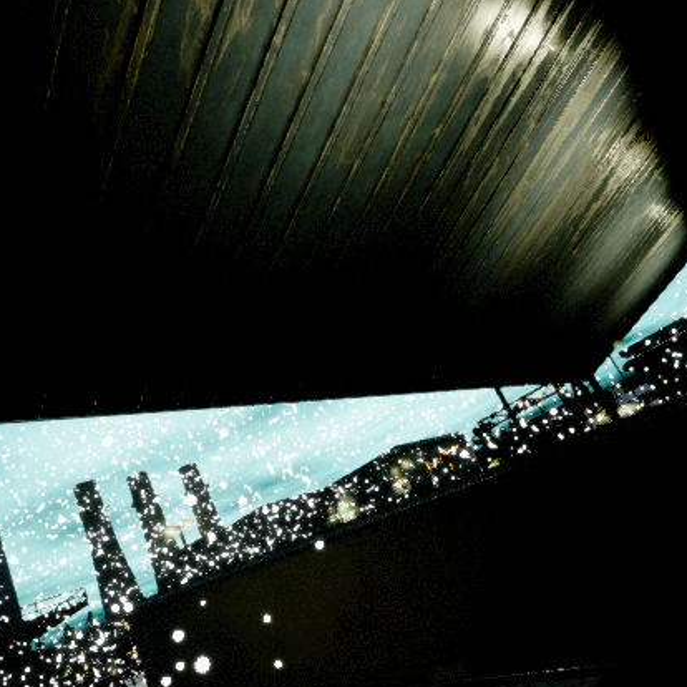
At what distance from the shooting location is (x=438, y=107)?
19.0ft

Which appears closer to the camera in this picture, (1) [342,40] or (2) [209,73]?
(2) [209,73]

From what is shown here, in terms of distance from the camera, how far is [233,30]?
12.5ft

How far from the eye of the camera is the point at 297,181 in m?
4.96

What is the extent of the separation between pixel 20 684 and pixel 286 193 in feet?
127

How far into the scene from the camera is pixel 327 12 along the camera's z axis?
4.27 m

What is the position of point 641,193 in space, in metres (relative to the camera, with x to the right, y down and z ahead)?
(5.96, -2.92, 11.91)

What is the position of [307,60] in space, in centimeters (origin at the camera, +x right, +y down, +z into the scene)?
(-30, -210, 437)

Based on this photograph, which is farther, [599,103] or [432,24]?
[599,103]

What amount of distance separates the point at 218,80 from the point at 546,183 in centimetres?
603

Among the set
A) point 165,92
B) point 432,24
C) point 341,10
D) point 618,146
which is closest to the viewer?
point 165,92

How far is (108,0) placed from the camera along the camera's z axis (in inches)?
126

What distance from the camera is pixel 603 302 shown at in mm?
15435

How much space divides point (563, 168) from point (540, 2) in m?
3.05

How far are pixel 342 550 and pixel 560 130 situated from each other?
7.01 metres

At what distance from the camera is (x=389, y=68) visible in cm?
502

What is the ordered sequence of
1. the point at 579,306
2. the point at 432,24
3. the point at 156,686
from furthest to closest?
1. the point at 579,306
2. the point at 156,686
3. the point at 432,24

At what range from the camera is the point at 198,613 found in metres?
10.8

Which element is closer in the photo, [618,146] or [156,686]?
[618,146]

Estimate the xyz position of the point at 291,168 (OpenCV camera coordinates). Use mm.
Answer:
(-481, -1471, 4822)

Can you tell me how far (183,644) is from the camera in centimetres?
1111

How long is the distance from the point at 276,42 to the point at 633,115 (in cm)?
726

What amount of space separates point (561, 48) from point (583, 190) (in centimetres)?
338
